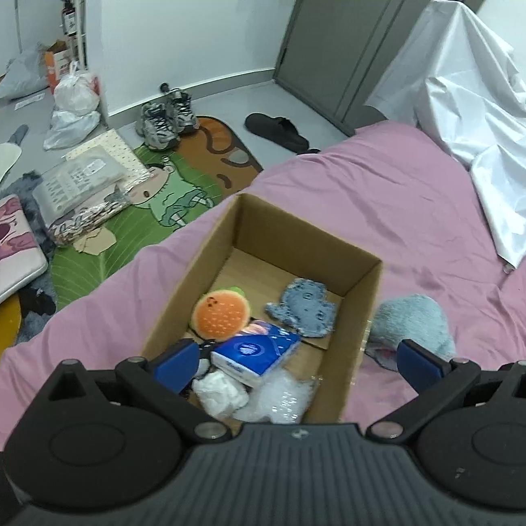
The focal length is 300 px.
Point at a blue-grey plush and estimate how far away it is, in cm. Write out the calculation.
Position in the image: (303, 309)
Edge pixels: (283, 292), (333, 322)
Span in the image = sqrt((333 - 283)^2 + (322 - 292)^2) = 58 px
Actual span: about 6.1 cm
Distance = focal length * actual span / span in the image = 300 * 6.1 / 58 = 31.6 cm
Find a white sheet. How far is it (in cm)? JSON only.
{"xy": [454, 83], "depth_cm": 53.9}
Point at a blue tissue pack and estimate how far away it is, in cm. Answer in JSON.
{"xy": [260, 346], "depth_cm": 25.4}
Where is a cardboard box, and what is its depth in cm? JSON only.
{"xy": [258, 247], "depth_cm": 32.3}
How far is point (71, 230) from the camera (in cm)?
66.6
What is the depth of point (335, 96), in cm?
122.6
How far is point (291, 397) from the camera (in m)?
0.245
